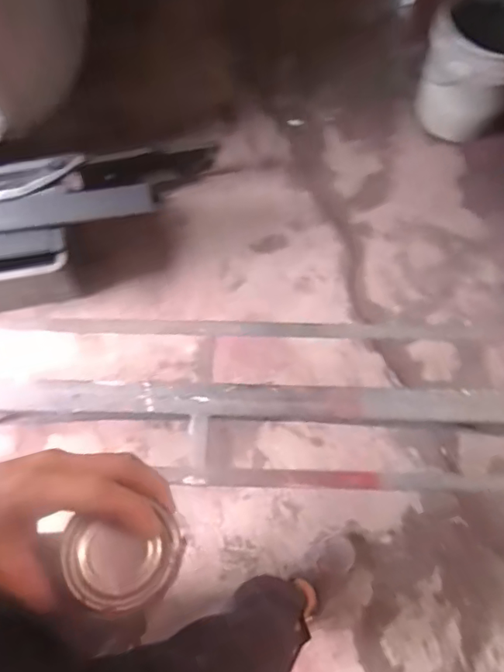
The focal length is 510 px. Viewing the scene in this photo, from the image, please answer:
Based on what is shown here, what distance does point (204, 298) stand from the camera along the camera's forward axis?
137.8cm

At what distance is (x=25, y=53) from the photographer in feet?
4.469

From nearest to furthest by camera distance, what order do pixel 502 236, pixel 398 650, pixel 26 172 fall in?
pixel 398 650
pixel 26 172
pixel 502 236

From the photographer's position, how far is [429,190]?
143.2 centimetres

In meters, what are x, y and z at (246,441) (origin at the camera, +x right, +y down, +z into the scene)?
(-0.014, 0.267, 1.273)

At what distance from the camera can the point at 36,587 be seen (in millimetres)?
308

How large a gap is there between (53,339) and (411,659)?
3.789 ft

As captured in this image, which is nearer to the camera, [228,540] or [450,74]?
[228,540]

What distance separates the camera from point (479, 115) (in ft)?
4.485

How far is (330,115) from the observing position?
1503mm

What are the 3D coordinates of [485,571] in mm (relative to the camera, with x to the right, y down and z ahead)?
(532, 538, 1121)

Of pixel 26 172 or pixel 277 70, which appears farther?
pixel 277 70

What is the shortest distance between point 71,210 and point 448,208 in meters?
0.994

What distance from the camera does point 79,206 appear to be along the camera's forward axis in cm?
118.0

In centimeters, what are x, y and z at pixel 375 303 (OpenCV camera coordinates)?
(33.6, -8.8, 136.6)

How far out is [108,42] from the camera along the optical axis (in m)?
1.475

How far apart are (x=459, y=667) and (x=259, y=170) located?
134.9 cm

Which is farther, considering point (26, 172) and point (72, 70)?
point (72, 70)

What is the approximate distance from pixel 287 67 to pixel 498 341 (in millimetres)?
993

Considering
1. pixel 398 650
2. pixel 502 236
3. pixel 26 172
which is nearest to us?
pixel 398 650

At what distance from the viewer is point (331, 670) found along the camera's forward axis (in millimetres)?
1072

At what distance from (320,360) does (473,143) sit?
786 millimetres

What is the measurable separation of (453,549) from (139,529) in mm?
1052
